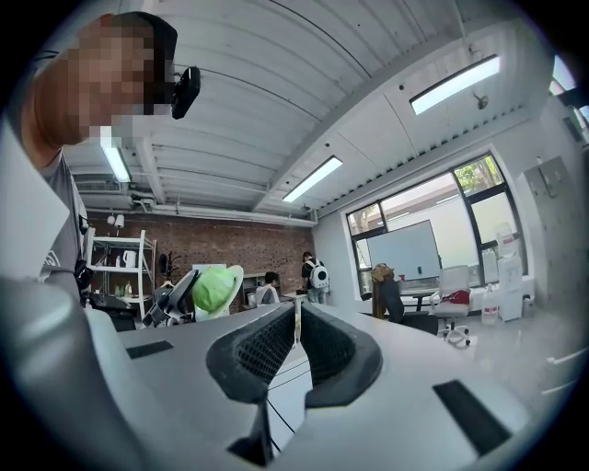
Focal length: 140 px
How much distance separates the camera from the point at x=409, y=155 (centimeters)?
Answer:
184.4cm.
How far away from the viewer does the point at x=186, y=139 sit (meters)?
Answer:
1.241m.
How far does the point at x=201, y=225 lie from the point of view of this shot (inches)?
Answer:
100.8in.
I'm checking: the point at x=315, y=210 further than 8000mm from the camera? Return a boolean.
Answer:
False
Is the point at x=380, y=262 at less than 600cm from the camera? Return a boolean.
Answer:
True
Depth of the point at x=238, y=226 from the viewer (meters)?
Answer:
3.033m.
